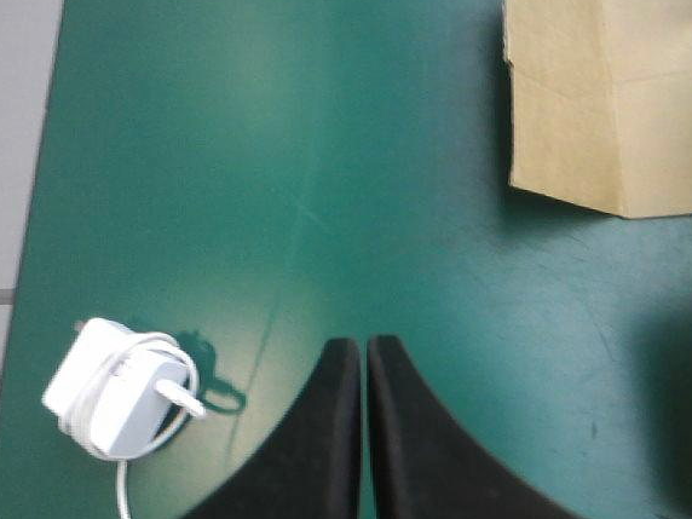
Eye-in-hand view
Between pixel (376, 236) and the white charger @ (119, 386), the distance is 6.5 inches.
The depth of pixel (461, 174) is 14.0 inches.
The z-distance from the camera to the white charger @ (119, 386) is 13.0 inches.
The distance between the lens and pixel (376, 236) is 14.2 inches.
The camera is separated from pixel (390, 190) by 14.4 inches.
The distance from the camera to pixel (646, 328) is 12.5 inches.
